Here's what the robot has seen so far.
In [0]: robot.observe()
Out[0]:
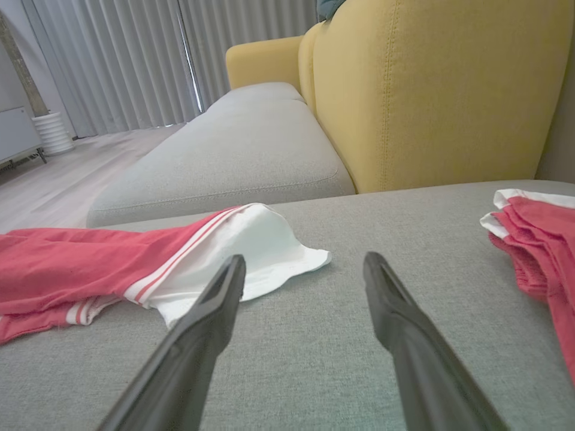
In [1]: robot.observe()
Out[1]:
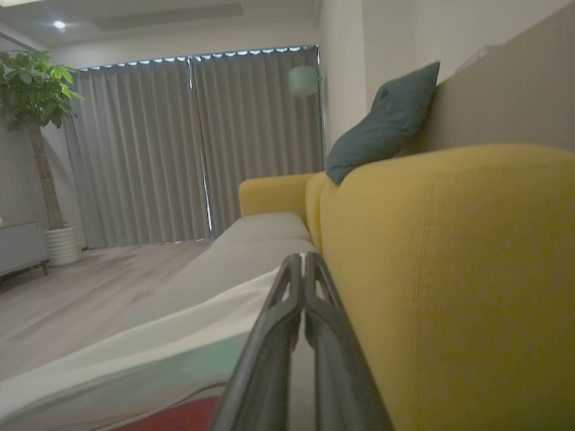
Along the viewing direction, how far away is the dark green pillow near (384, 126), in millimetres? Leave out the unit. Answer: 927
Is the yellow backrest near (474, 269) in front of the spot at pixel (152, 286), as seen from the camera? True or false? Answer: True.
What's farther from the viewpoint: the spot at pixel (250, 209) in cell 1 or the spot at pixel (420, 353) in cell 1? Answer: spot at pixel (250, 209) in cell 1
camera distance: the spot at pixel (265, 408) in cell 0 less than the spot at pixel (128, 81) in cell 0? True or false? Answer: True.
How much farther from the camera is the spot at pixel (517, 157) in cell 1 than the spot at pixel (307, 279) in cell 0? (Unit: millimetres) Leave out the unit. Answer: 109
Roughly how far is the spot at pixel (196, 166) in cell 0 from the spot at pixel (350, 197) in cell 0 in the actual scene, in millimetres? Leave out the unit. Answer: 383
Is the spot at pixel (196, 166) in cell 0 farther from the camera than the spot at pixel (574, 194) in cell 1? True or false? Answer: True.
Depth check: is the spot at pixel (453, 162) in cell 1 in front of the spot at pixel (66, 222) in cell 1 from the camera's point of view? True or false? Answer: True.
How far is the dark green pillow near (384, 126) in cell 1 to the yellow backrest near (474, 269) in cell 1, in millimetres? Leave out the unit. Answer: 699
